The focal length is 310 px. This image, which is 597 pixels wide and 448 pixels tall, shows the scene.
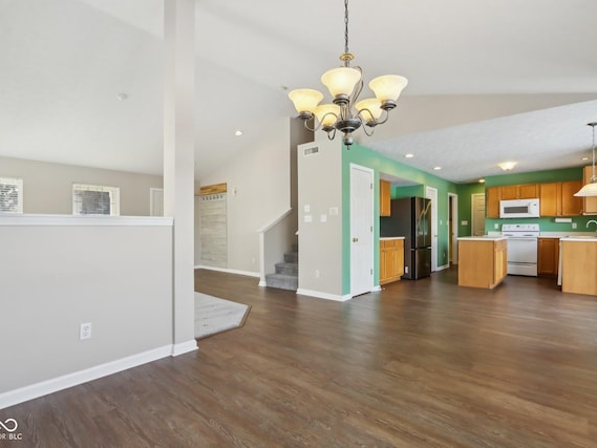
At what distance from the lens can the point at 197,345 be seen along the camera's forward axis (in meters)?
2.93

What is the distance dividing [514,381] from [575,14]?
8.45 ft

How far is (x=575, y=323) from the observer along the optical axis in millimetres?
3377

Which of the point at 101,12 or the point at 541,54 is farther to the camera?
the point at 101,12

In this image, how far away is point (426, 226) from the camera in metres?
6.79

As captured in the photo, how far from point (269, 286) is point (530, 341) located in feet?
13.0

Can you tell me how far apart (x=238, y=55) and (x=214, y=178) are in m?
4.73

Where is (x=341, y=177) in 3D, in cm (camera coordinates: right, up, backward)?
(65, 69, -460)

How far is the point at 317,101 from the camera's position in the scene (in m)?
2.46

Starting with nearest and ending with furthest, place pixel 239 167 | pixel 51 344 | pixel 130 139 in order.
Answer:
pixel 51 344
pixel 130 139
pixel 239 167

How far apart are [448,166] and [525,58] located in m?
3.89

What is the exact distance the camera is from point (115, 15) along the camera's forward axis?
331 centimetres

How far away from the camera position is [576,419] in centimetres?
172

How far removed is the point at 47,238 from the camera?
7.14 feet

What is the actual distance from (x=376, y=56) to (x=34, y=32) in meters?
3.66

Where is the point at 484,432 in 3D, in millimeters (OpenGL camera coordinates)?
(997, -1119, -1621)

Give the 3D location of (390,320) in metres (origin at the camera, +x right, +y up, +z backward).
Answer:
(1.09, -1.14, -3.60)

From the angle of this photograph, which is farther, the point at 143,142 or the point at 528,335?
the point at 143,142

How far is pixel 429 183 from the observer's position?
7314 millimetres

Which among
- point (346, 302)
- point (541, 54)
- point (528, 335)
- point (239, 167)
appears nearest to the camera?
point (541, 54)

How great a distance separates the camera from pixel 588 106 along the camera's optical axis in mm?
3245

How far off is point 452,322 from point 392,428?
2.19 metres

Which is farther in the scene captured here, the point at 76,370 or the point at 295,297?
the point at 295,297
